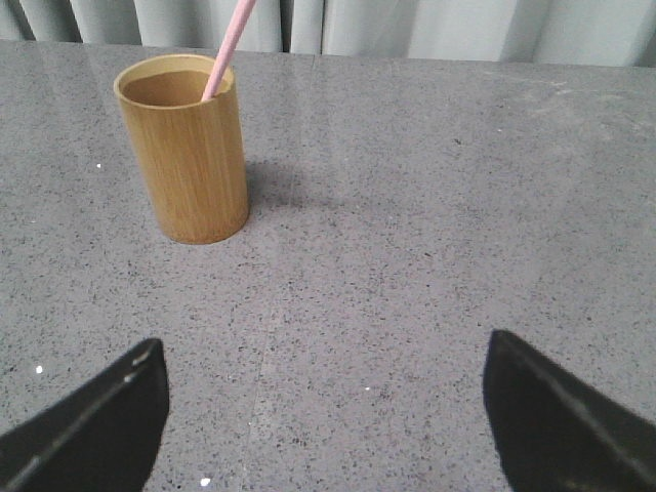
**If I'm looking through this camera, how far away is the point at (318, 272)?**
40.2 cm

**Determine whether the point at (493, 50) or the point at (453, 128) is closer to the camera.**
the point at (453, 128)

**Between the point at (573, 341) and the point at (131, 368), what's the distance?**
34.2 cm

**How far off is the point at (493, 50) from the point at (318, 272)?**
43.7 cm

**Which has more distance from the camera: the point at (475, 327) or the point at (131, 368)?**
the point at (475, 327)

